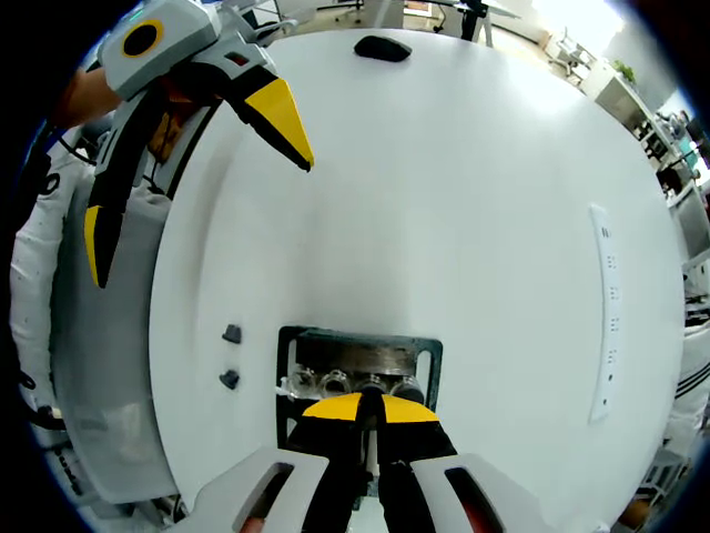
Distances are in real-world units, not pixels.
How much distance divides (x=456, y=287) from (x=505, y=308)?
2.13 inches

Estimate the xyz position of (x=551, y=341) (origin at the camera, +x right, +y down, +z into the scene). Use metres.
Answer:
(0.194, 0.060, 0.183)

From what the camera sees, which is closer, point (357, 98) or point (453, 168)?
point (453, 168)

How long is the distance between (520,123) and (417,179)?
217mm

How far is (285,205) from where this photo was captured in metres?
0.212

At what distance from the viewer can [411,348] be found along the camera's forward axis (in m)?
0.147

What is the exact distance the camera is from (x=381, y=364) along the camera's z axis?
144 millimetres

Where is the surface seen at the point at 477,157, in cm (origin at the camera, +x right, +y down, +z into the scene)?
(12.6, -14.2, 21.6)

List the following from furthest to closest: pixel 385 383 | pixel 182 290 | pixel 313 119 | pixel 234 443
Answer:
pixel 313 119 → pixel 182 290 → pixel 234 443 → pixel 385 383

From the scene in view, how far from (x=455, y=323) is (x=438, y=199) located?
0.383 ft

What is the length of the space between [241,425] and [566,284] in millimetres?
374

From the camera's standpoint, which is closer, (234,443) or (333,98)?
(234,443)

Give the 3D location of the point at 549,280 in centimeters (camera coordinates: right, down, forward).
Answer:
(19.4, -0.3, 19.2)

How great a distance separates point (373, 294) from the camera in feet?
0.644

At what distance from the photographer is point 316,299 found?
0.197 meters

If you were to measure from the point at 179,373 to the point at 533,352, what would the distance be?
37.6 centimetres

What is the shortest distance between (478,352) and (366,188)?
183 mm

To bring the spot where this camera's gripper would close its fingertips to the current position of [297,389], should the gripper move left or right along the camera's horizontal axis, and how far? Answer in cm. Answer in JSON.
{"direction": "left", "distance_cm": 4.8}

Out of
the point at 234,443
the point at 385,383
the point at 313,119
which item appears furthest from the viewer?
the point at 313,119

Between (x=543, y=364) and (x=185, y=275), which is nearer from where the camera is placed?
(x=543, y=364)

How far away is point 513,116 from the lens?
22.9cm

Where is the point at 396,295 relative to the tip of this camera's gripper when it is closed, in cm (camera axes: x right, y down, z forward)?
(2.2, -5.1, 7.0)

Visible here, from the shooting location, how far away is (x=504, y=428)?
0.172 meters

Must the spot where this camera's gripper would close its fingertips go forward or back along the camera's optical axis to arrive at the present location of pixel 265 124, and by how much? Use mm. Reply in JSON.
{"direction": "back", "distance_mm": 44}

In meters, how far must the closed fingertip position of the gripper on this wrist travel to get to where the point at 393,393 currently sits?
0.014

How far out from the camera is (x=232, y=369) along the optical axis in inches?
7.44

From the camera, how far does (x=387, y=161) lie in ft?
0.710
